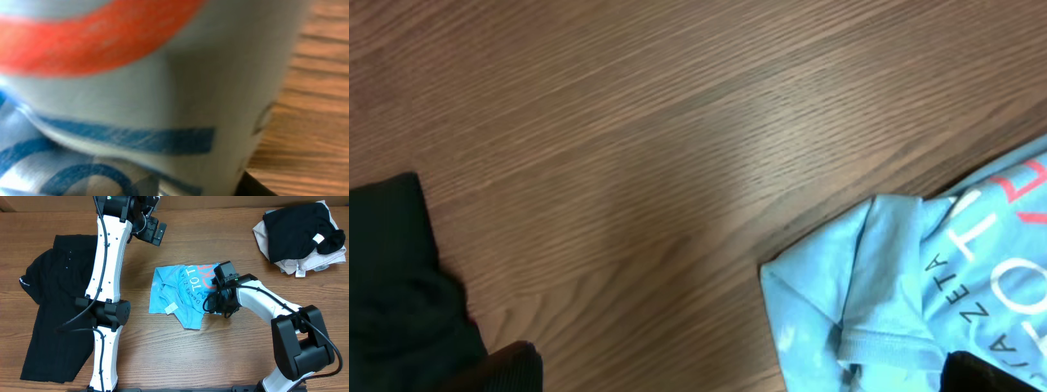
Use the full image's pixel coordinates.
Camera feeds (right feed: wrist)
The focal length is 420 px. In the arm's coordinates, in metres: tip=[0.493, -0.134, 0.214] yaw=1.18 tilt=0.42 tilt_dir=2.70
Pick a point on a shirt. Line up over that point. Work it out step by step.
Shirt: at (975, 268)
Going straight down, the gripper lands at: (737, 251)
Gap right in the picture ~ 0.171 m
Gap up in the picture ~ -0.010 m
Picture right, in the arm's axes = (cos(yaw), sin(yaw)) = (cos(1.18), sin(1.18)) = (0.381, 0.925)
Picture up, in the arm's axes = (-sin(yaw), cos(yaw)) = (-0.925, 0.381)
Move = gap right * picture right + gap up * picture up = 0.171 * (0.381, 0.925) + (-0.010) * (-0.925, 0.381) = (0.074, 0.154) m
New position = tip + move = (0.493, -0.134) + (0.074, 0.154) = (0.567, 0.020) m
Length of the move = sqrt(0.074**2 + 0.154**2) = 0.171 m
Lined up already (within 0.02 m)? 0.171 >= 0.02, so no
